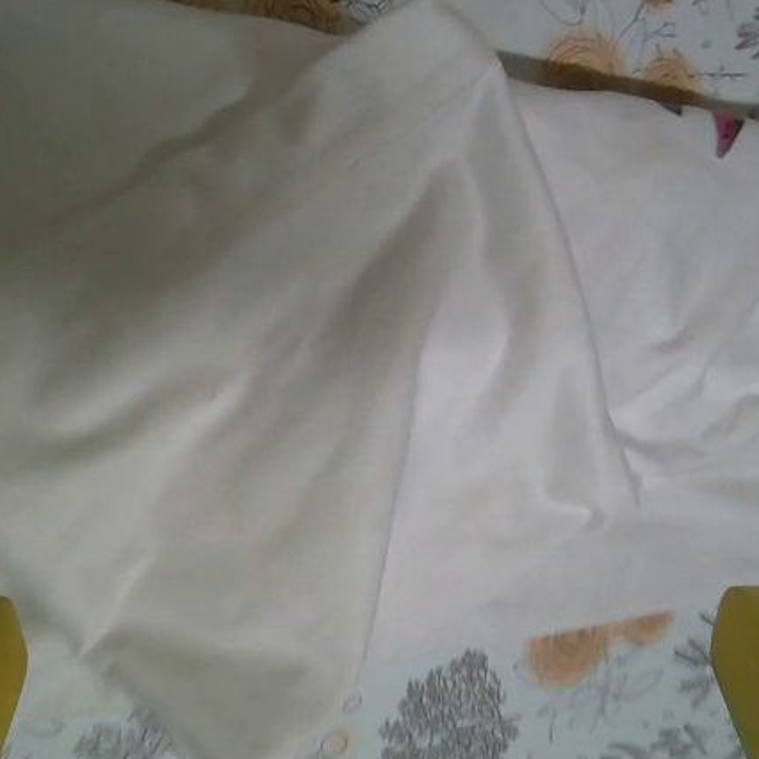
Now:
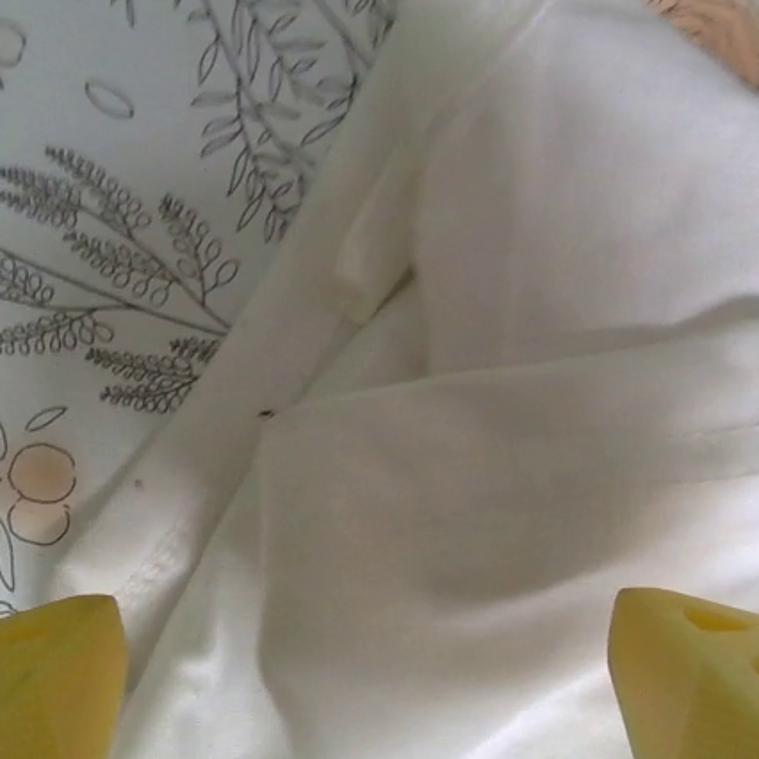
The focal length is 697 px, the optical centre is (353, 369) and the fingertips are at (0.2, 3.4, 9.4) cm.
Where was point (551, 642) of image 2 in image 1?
[139, 418]
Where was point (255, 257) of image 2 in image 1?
out of view
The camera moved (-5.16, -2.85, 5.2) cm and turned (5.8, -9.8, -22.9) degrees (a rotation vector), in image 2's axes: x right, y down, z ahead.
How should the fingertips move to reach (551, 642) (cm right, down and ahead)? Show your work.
Match in image 1: (139, 418)
Lens distortion: small
With the camera's turn undone = (139, 418) rotated by (-5.8, 9.8, 22.9) degrees = (245, 423)
Parallax in x = 245 - 551 = -306 px
Pixels from centre = 245 - 353 = -108 px
Depth = (focal length * move right - pixels from centre * move ahead) / parallax = (697 * (-5.16) - (-108) * 5.2) / (-306) = (-3596.52 - (-561.6)) / (-306) = -3034.92 / (-306) = 9.9 cm
Right of the camera = (x - centre x) * depth / focal length = (551 - 353) * 9.9 / 697 = 2.8 cm
Down from the camera = (y - centre y) * depth / focal length = (642 - 369) * 9.9 / 697 = 3.9 cm
Offset = (right, down, depth) - fingertips = (2.8, 3.9, 9.9) - (0.2, 3.4, 9.4) = (2.6, 0.5, 0.5) cm
Between the fingers? maybe
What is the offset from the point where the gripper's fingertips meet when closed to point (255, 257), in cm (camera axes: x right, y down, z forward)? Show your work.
Match in image 1: out of view, so can't triangulate
Estimated depth: about 11.7 cm
Right of the camera = (x - centre x) * depth / focal length = (255 - 353) * 11.7 / 697 = -1.6 cm
Down from the camera = (y - centre y) * depth / focal length = (257 - 369) * 11.7 / 697 = -1.9 cm
Offset = (right, down, depth) - fingertips = (-1.6, -1.9, 11.7) - (0.2, 3.4, 9.4) = (-1.8, -5.3, 2.3) cm
Between the fingers? no
